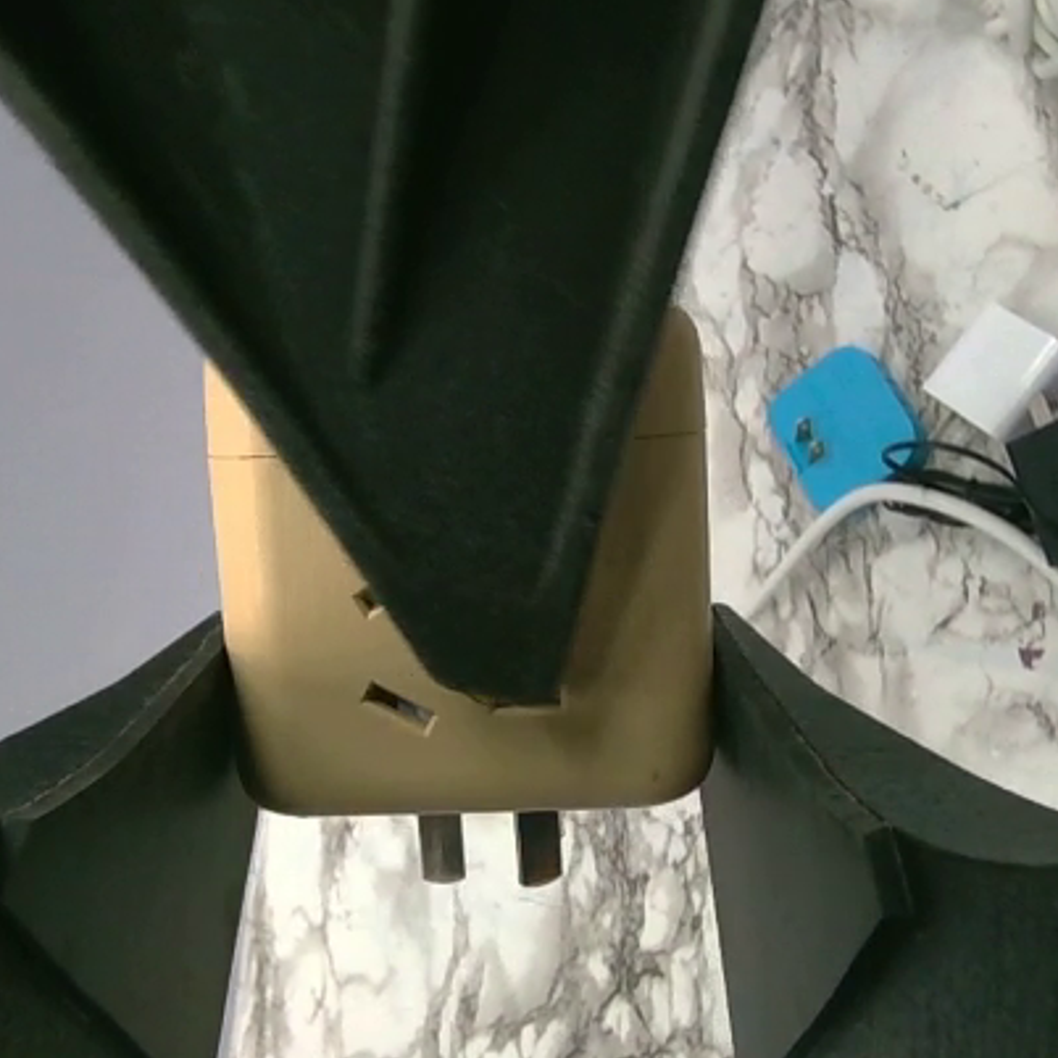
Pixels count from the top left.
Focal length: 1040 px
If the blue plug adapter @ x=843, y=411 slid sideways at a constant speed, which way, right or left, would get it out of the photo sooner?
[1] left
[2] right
2
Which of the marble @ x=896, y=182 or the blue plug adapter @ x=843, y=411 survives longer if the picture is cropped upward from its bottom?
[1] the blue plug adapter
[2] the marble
2
